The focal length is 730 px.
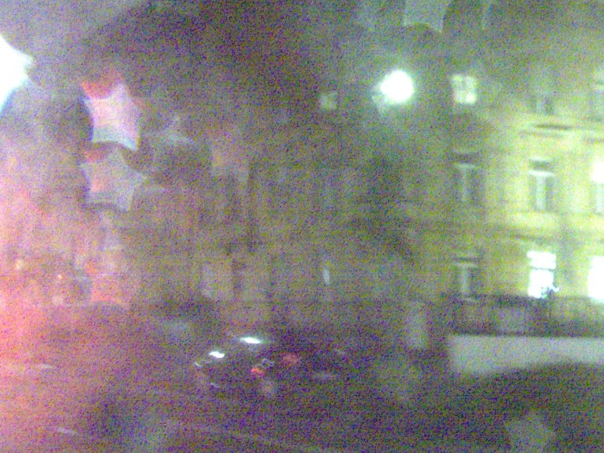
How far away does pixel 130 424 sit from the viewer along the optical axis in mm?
11170

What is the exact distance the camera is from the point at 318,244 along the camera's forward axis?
29.9 meters

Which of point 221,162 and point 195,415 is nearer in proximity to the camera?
point 195,415

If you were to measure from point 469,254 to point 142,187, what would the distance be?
21.4 meters

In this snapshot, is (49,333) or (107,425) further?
(49,333)

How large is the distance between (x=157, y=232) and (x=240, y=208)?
22.5ft

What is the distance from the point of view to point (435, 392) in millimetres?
10947

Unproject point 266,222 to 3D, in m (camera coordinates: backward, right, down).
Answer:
(-33.06, -1.43, -0.12)

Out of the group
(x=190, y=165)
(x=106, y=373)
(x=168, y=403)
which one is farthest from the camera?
(x=190, y=165)

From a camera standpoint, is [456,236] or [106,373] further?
[456,236]

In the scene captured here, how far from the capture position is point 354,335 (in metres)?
26.2

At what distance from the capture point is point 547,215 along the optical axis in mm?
28297

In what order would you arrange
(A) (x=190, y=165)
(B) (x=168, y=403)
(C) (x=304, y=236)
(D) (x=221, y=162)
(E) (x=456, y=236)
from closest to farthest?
(B) (x=168, y=403)
(E) (x=456, y=236)
(C) (x=304, y=236)
(D) (x=221, y=162)
(A) (x=190, y=165)

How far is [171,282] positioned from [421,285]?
17075mm

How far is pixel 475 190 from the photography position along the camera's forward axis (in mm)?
28607

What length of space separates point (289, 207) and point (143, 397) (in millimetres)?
16779

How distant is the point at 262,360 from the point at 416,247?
14.3m

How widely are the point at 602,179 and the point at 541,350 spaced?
1734cm

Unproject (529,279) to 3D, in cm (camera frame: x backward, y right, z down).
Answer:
(-2800, 903, 197)

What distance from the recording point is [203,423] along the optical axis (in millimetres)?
11801

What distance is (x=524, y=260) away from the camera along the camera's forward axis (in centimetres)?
2803

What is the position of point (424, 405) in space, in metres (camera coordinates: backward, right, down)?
(-10.73, 1.83, 2.63)

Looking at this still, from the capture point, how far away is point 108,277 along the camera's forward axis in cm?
4523
